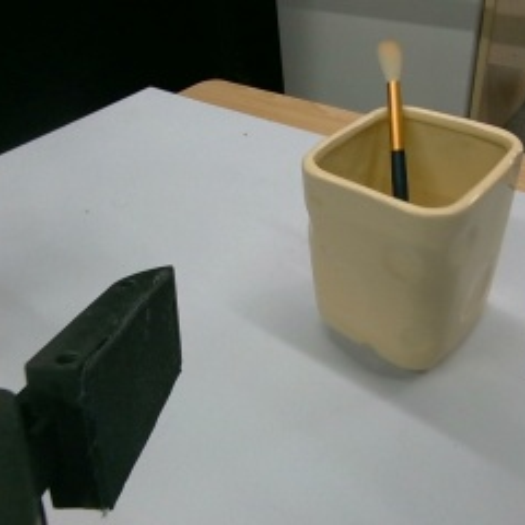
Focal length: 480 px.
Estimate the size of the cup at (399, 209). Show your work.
Actual span ≈ 12.5 cm
Opposite edges: (366, 345), (425, 109)
Apparent span = √((425 − 366)² + (345 − 109)²) = 243 px
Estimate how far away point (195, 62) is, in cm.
137.5
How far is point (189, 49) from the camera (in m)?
1.339
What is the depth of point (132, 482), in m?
0.220
